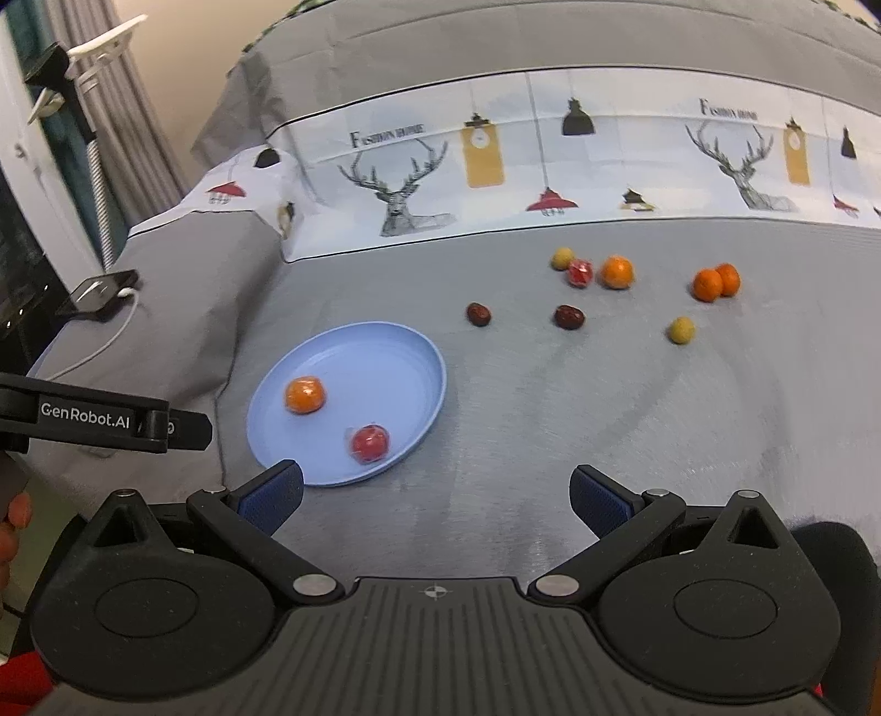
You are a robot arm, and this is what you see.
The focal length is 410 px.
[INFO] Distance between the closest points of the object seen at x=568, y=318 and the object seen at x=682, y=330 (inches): 3
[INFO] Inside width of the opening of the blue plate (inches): 7
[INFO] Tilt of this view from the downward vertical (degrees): 47
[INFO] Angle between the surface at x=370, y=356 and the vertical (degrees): 85
